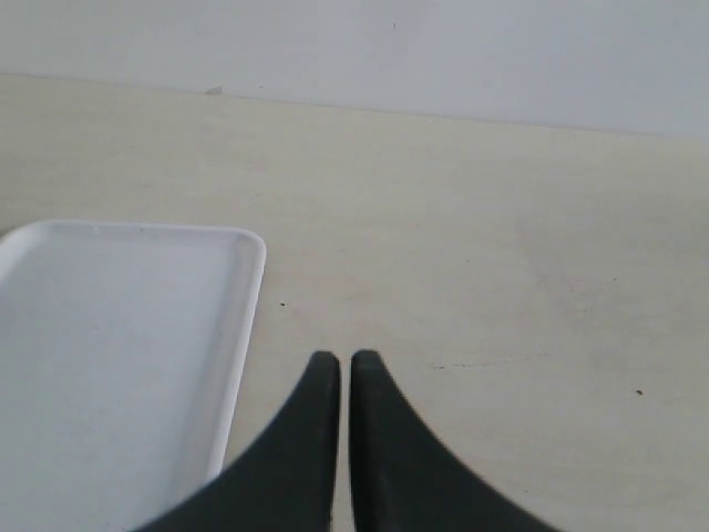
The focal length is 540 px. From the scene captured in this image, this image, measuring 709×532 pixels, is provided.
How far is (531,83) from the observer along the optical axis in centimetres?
64.7

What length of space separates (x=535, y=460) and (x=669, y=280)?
0.22m

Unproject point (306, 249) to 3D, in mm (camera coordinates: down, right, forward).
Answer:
(5, -38, 443)

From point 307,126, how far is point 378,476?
586 mm

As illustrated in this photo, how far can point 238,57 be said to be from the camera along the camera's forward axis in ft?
2.17

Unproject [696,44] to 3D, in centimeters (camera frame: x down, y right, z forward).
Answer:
(-21.8, 37.6, 60.3)

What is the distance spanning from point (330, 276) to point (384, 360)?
0.297ft

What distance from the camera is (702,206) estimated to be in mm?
538

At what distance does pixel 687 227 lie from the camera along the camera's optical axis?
506mm

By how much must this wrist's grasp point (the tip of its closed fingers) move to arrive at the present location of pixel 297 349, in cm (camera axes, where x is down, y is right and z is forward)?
(3.8, -3.6, 23.7)

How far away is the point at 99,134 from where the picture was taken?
0.58 m

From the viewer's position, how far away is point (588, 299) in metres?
0.41

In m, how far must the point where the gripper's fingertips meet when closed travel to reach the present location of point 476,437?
0.22

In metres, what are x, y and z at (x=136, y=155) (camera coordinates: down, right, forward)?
(-0.088, -0.216, 0.550)

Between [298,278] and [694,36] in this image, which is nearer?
[298,278]

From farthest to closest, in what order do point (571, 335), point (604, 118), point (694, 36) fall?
point (604, 118), point (694, 36), point (571, 335)

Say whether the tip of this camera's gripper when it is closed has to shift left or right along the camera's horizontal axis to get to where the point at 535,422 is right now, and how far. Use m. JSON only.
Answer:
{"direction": "right", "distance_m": 0.108}

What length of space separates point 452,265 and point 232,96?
0.40 m

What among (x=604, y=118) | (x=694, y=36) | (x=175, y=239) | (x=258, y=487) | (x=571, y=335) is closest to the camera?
(x=258, y=487)

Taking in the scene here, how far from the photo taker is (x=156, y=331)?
0.36 meters

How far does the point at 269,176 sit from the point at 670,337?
36.4 centimetres

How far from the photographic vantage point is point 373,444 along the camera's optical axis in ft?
0.26

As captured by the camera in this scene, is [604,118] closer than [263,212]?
No

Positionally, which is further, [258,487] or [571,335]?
[571,335]

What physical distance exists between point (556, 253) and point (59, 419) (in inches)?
14.94

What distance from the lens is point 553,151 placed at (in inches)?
24.33

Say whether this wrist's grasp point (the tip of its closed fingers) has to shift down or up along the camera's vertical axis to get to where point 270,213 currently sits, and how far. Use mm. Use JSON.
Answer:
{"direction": "up", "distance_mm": 58}
